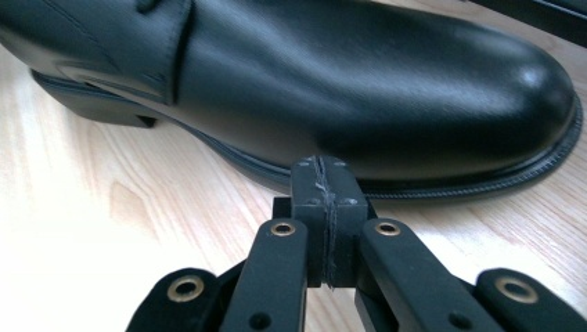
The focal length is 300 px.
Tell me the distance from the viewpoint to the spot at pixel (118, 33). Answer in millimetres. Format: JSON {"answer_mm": 98}
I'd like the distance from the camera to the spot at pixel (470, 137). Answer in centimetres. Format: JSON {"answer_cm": 8}
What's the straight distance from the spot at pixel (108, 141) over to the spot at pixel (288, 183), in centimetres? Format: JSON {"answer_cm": 14}
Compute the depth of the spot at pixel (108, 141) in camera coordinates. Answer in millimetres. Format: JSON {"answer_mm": 189}
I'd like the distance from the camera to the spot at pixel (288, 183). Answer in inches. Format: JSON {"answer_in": 5}
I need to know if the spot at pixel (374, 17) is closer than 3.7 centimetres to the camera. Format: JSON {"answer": false}
